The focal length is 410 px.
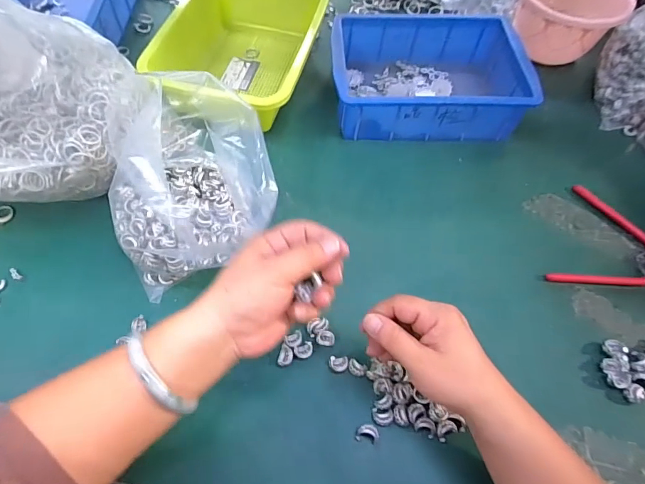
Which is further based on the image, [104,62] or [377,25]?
[377,25]

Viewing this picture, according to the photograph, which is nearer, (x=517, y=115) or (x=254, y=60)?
(x=517, y=115)

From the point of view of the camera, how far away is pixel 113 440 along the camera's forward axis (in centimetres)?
26.0

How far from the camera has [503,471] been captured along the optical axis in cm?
31.1

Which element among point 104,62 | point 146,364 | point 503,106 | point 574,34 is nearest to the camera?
point 146,364

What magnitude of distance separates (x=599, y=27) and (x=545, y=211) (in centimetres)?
26.2

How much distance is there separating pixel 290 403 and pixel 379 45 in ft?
1.630

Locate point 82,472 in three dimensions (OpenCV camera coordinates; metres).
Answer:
(-0.155, 0.149, 0.250)

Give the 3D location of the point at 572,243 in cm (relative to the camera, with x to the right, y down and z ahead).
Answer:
(28.1, 0.2, 48.7)

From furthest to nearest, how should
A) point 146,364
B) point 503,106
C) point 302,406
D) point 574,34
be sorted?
point 574,34
point 503,106
point 302,406
point 146,364

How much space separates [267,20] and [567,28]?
0.414 m

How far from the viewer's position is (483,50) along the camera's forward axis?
1.969ft

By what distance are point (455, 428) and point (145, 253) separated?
33.9 cm

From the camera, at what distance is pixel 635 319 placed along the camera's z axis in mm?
439

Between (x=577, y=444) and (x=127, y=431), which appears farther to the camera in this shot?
(x=577, y=444)

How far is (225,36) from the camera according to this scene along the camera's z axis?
2.060ft

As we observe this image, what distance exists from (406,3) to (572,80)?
28.1 cm

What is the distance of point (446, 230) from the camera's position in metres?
0.476

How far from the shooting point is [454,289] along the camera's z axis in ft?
1.503

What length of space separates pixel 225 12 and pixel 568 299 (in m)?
0.601

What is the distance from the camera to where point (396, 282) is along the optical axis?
1.523 ft

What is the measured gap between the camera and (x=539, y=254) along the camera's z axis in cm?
47.8

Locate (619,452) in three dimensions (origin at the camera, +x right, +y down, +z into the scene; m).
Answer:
(0.257, 0.184, 0.381)
